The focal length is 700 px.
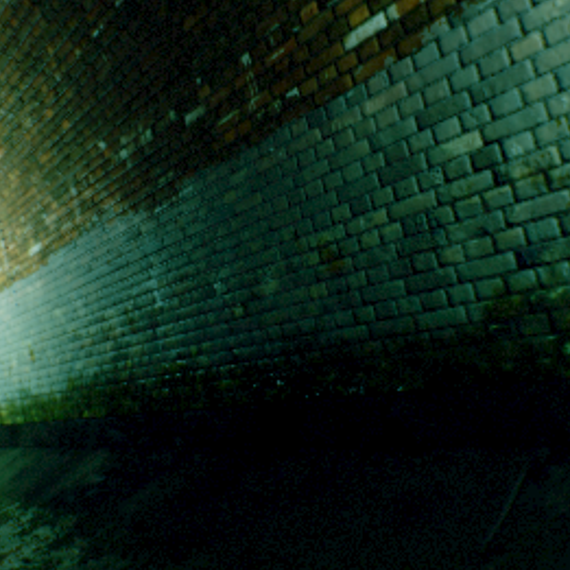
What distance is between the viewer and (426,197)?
11.0 ft

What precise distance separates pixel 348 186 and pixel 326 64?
68 cm

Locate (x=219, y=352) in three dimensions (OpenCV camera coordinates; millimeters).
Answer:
(-467, 437, 4874)

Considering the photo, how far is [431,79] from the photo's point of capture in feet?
10.6

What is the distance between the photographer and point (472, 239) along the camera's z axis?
10.5ft

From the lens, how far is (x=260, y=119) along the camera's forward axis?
419cm

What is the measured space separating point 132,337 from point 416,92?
3.45 metres

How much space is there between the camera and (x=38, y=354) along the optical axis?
7.59 meters

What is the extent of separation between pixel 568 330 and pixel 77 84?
4.43 m

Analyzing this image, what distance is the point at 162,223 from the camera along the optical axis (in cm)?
524

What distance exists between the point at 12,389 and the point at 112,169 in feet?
12.9

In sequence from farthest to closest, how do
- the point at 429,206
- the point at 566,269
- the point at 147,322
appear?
the point at 147,322 → the point at 429,206 → the point at 566,269

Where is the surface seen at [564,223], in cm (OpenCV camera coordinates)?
(111, -26, 288)

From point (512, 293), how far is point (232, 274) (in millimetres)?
2036

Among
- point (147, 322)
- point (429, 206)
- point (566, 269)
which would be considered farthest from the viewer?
point (147, 322)

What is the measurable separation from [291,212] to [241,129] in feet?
2.24

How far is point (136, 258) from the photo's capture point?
5.63 metres

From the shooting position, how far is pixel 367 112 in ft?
11.7

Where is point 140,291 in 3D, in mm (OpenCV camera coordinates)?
(-1184, 24, 5639)

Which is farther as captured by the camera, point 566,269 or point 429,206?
point 429,206

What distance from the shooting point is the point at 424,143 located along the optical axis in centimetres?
332

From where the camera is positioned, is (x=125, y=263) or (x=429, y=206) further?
(x=125, y=263)
